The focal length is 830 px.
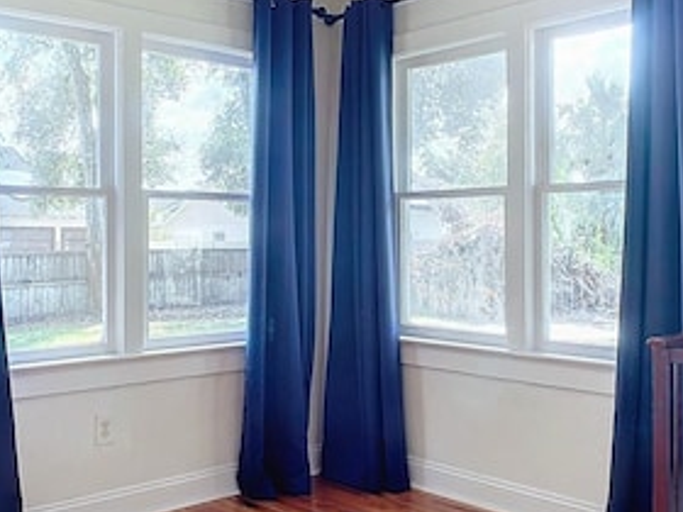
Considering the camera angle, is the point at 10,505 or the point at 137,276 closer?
the point at 10,505

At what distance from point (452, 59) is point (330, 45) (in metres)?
0.72

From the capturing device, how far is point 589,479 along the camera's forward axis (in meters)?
3.24

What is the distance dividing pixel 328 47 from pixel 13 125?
1637mm

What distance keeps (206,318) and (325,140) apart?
1.07 metres

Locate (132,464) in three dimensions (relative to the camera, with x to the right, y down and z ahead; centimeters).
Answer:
(-88, 88, 352)

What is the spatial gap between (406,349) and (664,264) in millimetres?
1409

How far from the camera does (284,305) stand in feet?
12.3

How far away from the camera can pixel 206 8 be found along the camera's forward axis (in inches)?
146

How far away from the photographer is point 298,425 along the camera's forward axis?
3805mm

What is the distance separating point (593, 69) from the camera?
3263mm

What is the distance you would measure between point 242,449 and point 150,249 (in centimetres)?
99

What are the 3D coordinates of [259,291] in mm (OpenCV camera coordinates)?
(-366, 157, 3727)

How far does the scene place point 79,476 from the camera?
11.0 ft

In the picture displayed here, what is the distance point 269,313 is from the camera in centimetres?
375

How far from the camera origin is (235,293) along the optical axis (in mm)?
3931

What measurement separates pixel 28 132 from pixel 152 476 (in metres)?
1.52

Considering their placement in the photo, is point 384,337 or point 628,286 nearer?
point 628,286

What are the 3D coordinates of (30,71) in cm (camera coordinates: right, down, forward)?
(-122, -72, 326)

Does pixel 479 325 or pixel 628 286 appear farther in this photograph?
pixel 479 325

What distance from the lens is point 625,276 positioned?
9.77 feet
